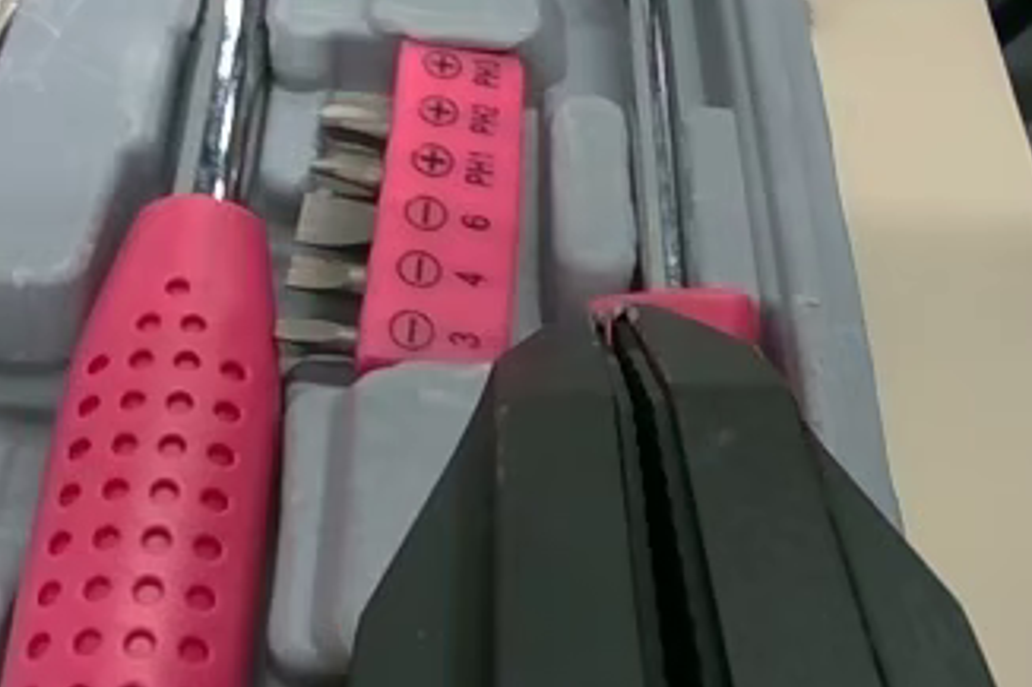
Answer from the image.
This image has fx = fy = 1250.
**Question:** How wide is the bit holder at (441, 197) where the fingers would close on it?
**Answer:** about 1.5 cm

